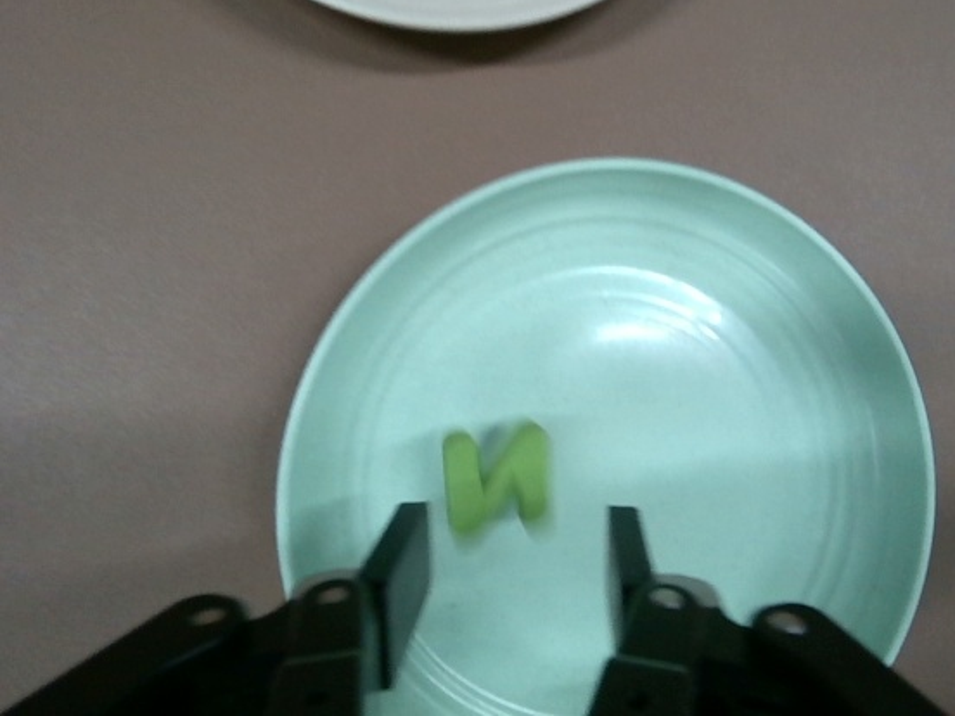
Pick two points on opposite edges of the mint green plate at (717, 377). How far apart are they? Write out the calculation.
Real span ≈ 19.0 cm
Edge pixels: (279, 489), (914, 379)
Apparent span = √((914 − 279)² + (489 − 379)²) = 644 px
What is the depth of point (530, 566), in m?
0.21
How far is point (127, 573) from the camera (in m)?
0.20
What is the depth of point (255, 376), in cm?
20.5
